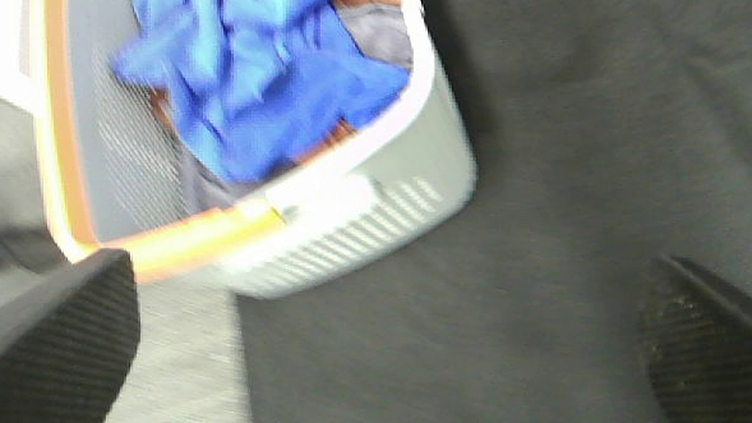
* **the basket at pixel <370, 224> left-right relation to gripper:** left
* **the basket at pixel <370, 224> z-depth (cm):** 44.3
